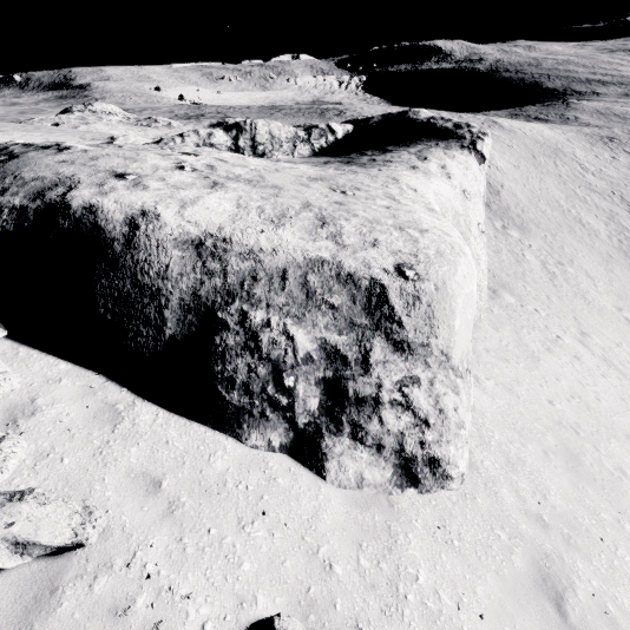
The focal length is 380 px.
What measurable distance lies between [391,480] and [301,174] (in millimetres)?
8983

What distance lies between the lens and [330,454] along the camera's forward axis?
5.86 metres

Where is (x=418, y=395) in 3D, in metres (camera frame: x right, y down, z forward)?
(1.73, 1.35, 6.41)

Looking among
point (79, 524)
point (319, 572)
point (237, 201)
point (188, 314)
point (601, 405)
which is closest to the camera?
point (79, 524)

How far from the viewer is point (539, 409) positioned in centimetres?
1021

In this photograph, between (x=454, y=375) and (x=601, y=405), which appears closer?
(x=454, y=375)

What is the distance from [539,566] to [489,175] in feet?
127

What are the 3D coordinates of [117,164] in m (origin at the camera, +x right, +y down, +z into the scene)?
(-4.37, -3.33, 8.19)

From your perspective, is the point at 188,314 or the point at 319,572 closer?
the point at 319,572

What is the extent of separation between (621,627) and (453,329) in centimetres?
461

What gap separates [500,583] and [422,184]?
11.8 meters

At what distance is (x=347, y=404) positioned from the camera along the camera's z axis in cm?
620

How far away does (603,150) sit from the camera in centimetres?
5521

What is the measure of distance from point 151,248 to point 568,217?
39.9 m

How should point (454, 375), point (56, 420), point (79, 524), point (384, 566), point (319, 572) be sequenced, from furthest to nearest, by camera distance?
point (454, 375), point (56, 420), point (384, 566), point (319, 572), point (79, 524)

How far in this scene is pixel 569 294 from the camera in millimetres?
24917

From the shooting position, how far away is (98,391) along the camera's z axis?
229 inches

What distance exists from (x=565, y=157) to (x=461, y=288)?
178ft

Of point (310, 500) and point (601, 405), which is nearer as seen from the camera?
point (310, 500)

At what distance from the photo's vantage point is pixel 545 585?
17.7 feet

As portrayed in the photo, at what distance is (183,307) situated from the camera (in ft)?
20.5

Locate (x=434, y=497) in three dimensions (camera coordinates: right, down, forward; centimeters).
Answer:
(191, 292, 615)

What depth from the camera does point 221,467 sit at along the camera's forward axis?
534 cm
